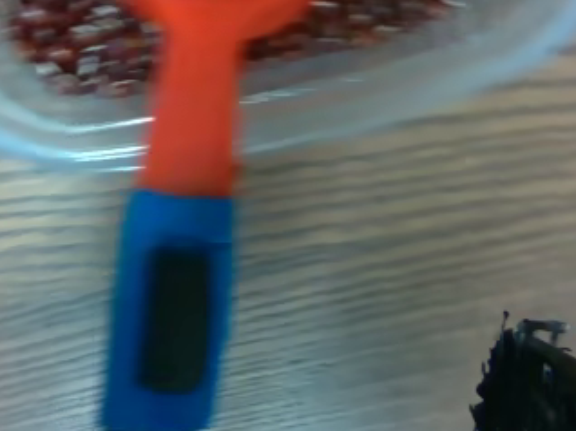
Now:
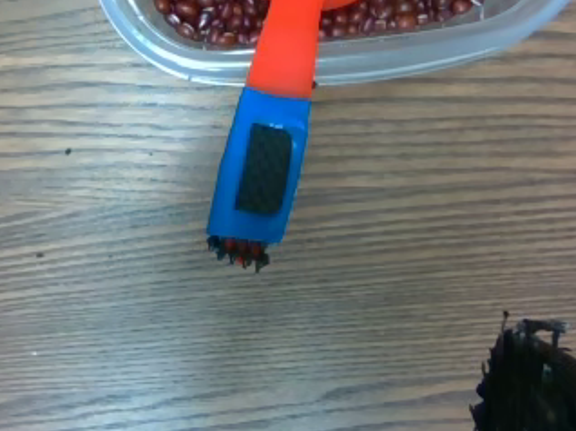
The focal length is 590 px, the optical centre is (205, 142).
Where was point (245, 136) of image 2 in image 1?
[141, 269]
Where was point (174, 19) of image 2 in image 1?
[45, 69]
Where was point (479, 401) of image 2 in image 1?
on the gripper
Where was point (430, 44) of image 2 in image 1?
[397, 85]
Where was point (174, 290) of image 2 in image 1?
hidden
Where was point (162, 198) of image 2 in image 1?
[77, 286]
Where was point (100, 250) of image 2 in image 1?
[9, 359]
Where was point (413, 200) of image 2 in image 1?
[396, 251]
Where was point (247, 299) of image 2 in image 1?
hidden
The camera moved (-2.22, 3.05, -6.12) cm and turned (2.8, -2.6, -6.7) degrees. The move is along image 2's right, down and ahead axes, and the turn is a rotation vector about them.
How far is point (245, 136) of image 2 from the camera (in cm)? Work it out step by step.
Match in image 1: (141, 269)
Lens distortion: small
Without the rotation = (141, 269) rotated by (-2.8, 2.6, 6.7) degrees = (151, 292)
Parallax in y = 292 - 136 = 156 px
Pixels from centre = 292 - 142 = 150 px
Depth = (focal length * move down - pixels from centre * move ahead) / parallax = (590 * 3.05 - 150 * (-6.12)) / 156 = (1799.5 - (-918)) / 156 = 2717.5 / 156 = 17.4 cm
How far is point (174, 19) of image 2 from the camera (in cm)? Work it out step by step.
Match in image 1: (45, 69)
Lens distortion: small
Without the rotation = (45, 69) rotated by (-2.8, 2.6, 6.7) degrees = (82, 82)
Parallax in x = 82 - 174 = -92 px
Pixels from centre = 82 - 205 = -123 px
Depth = (focal length * move right - pixels from centre * move ahead) / parallax = (590 * (-2.22) - (-123) * (-6.12)) / (-92) = (-1309.8 - 752.76) / (-92) = -2062.56 / (-92) = 22.4 cm
